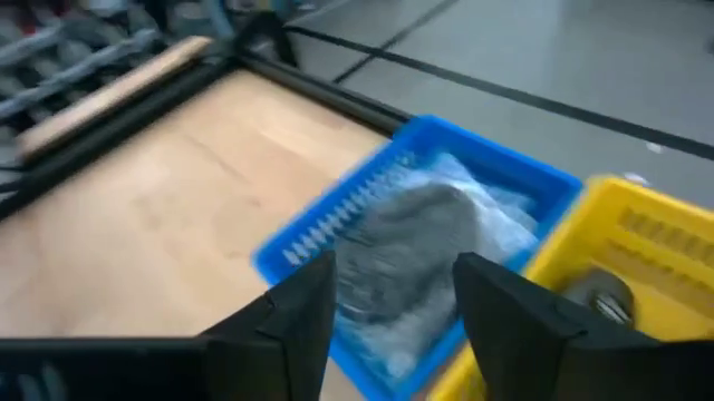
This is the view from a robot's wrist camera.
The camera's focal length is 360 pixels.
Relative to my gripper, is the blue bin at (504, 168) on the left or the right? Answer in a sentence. Relative to my fingers, the blue bin at (504, 168) is on my right.
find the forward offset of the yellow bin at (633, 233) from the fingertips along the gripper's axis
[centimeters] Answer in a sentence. Only counting the approach direction, the yellow bin at (633, 233) is forward of the fingertip plane by 6.7 cm.
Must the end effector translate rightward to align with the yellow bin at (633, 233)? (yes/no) yes
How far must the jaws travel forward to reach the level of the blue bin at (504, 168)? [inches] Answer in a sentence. The forward distance from the fingertips along the approach axis to the blue bin at (504, 168) is 3.9 in.
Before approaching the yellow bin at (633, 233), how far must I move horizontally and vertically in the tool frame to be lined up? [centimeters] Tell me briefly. You'd move 12.6 cm right and 2.1 cm down.
